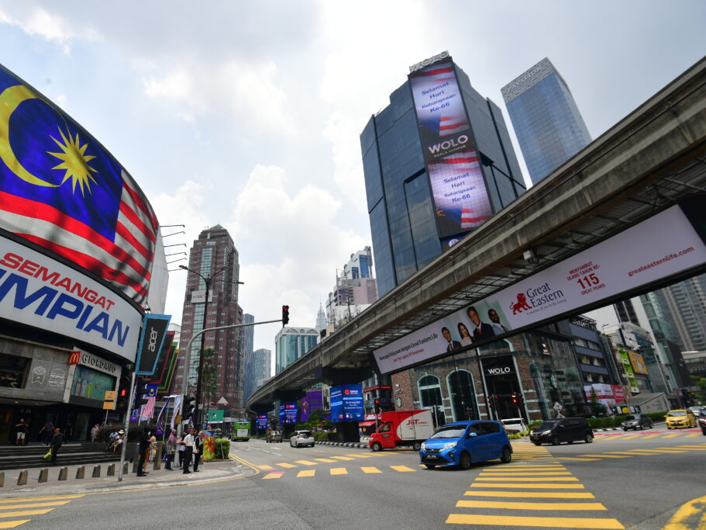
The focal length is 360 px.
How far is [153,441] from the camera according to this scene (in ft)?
71.7

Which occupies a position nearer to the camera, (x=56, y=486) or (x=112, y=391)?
(x=56, y=486)

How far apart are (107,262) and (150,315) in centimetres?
585

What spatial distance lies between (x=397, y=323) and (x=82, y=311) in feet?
78.3

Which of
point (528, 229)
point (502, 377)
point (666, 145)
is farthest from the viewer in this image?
point (502, 377)

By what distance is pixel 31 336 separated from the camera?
80.5 ft

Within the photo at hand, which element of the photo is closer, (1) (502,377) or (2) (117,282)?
(2) (117,282)

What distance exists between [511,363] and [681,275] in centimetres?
3779

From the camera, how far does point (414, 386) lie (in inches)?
2151

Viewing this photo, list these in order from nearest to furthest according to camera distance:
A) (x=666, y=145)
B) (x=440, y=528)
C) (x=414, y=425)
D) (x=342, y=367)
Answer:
(x=440, y=528) < (x=666, y=145) < (x=414, y=425) < (x=342, y=367)

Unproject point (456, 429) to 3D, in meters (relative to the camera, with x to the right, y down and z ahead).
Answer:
(4.27, 6.79, 15.27)

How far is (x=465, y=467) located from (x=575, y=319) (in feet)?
209

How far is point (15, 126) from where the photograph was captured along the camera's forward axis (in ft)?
78.2

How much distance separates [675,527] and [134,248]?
3935cm

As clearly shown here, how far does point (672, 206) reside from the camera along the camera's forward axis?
473 inches

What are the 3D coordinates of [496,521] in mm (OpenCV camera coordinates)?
(2532, 4554, 6588)

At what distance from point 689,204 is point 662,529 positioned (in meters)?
10.2

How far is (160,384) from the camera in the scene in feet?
172

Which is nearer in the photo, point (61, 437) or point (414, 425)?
point (61, 437)

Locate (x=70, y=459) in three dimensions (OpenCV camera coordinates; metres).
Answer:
(-17.53, 12.09, 21.77)

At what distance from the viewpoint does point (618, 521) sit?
21.1 feet

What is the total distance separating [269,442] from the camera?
5647cm

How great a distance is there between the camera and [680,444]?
66.1 feet
